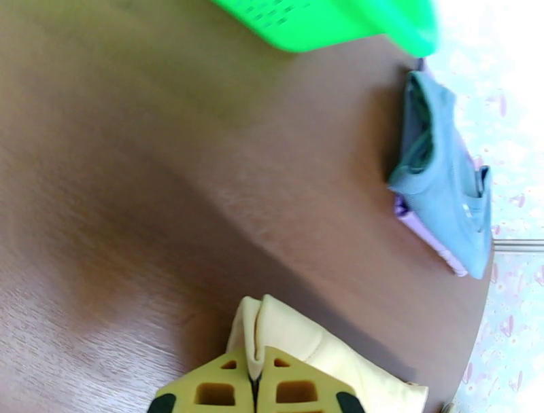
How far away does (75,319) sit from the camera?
4.18 inches

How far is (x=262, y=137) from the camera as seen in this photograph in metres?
0.16

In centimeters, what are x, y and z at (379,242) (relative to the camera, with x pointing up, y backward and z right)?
(-2.3, -22.7, 10.2)

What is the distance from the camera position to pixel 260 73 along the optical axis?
0.535 ft

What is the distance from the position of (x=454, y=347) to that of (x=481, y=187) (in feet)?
1.02

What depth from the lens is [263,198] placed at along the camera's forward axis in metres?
0.16

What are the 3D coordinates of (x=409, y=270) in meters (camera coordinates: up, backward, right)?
(-0.057, -0.261, 0.155)

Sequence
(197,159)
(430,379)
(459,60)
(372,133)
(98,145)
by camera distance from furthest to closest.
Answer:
(430,379), (459,60), (372,133), (197,159), (98,145)

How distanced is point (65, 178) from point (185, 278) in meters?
0.08

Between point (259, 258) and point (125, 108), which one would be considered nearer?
point (125, 108)

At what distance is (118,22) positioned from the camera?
4.47 inches

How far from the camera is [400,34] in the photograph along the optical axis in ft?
0.31

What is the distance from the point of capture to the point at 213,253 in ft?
0.48

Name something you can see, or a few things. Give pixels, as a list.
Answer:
- tan-yellow garment (279,329)

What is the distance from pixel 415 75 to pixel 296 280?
0.23 m

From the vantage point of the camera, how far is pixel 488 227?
1.015ft

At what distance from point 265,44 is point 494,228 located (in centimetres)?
85.2

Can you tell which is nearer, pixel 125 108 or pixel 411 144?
pixel 125 108
